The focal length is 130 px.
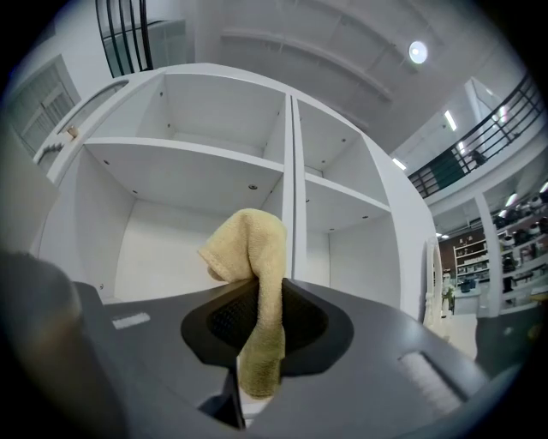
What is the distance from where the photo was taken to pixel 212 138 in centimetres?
42.0

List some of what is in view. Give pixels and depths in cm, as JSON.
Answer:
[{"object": "cloth", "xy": [258, 258], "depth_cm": 10.5}]

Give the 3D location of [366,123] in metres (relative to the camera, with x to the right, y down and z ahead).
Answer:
(2.286, -2.285, 2.371)

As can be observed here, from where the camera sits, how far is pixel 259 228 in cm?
11.0

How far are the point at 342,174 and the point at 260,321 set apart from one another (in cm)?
50.3

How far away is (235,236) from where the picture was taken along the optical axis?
4.23 inches

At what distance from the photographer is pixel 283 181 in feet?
0.565

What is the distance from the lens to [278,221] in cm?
12.0

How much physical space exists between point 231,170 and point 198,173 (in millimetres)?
61

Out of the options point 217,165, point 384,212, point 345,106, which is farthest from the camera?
point 345,106

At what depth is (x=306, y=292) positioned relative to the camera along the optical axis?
7.4cm

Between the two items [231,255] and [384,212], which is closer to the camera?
[231,255]

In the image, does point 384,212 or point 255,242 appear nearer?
point 255,242

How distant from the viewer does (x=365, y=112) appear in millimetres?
2139

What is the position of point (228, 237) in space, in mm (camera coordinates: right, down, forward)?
(-39, 18, 106)

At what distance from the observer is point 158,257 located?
0.893 ft

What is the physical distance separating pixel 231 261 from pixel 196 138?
0.511m

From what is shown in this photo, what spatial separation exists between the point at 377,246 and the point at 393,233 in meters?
0.054
